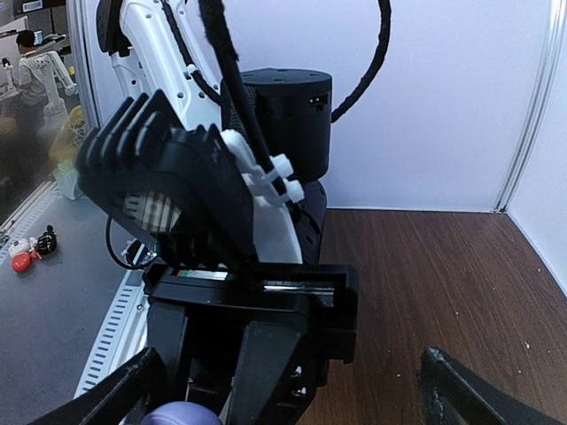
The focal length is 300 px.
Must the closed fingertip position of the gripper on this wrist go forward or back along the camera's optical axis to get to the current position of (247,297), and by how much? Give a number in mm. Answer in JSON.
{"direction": "forward", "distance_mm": 21}

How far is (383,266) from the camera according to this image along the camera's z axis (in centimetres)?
49.1

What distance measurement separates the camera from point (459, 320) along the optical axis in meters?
0.394

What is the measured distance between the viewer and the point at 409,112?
0.558 metres

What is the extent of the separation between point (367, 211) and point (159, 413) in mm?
589

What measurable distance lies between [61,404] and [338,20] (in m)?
0.732

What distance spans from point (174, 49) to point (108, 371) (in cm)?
38.7

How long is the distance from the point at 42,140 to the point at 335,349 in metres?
1.381

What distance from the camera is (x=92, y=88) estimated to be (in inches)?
20.23

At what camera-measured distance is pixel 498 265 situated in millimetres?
487

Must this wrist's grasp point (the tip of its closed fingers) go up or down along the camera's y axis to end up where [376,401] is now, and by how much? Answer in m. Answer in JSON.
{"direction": "down", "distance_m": 0.176}

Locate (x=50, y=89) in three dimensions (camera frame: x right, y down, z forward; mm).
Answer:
(-957, -488, 883)

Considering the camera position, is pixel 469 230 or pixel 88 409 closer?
pixel 88 409

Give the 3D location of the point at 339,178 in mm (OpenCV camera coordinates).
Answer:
(113, -70, 648)

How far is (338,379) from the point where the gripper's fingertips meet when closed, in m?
0.290

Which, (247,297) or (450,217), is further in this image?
(450,217)

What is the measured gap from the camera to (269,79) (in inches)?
5.81

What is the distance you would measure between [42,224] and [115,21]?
0.546 meters

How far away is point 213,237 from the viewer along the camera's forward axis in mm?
78

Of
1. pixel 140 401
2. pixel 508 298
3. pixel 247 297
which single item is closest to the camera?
pixel 140 401

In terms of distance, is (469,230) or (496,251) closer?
(496,251)

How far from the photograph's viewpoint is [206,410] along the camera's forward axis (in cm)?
7.7

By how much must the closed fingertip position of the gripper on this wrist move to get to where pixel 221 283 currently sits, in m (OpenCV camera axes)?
(-0.029, -0.024, 0.028)

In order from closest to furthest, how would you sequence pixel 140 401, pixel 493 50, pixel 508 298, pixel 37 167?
pixel 140 401
pixel 508 298
pixel 493 50
pixel 37 167

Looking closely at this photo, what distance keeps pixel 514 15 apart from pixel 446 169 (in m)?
0.397

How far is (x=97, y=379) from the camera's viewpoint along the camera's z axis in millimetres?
296

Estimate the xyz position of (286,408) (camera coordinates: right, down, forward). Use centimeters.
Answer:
(-0.1, 8.8, 11.4)
